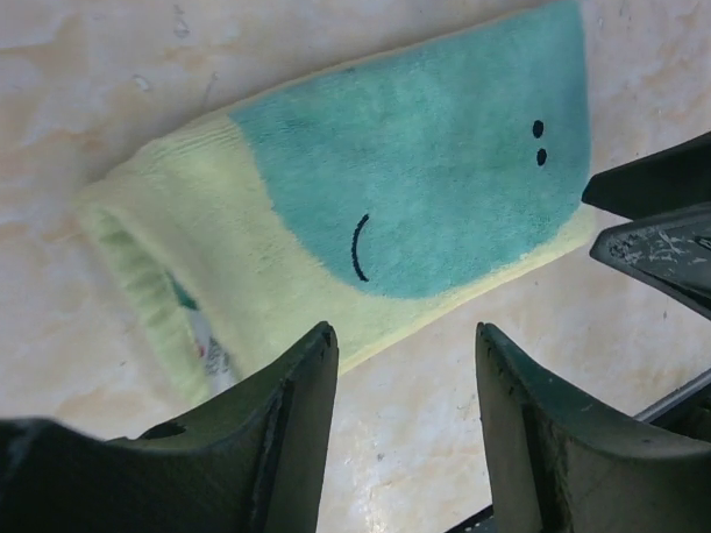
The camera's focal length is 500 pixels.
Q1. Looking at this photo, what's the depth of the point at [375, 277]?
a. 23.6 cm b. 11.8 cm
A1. a. 23.6 cm

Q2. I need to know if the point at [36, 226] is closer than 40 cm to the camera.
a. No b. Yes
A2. b. Yes

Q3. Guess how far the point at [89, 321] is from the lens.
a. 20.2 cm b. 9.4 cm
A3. a. 20.2 cm

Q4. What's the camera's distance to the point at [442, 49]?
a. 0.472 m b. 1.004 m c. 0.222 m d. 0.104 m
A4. c. 0.222 m

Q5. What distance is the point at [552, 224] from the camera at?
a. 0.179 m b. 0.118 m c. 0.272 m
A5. c. 0.272 m

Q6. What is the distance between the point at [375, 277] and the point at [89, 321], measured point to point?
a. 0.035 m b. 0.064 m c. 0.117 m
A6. c. 0.117 m

